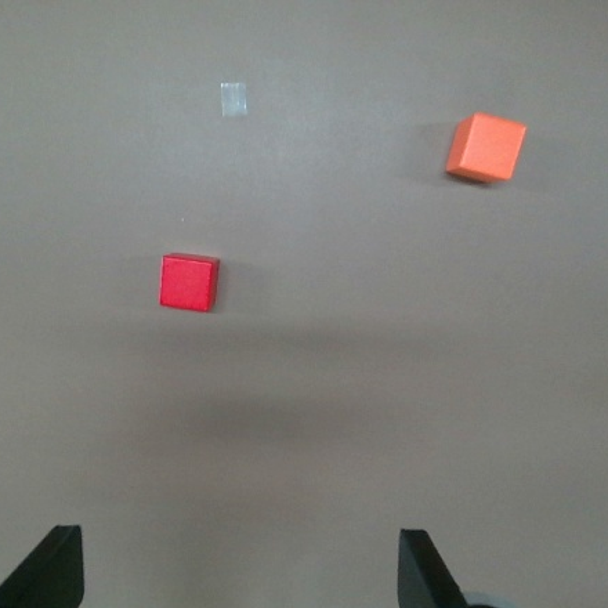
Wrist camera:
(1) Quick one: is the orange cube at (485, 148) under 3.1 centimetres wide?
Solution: no
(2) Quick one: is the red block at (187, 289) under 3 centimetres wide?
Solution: no
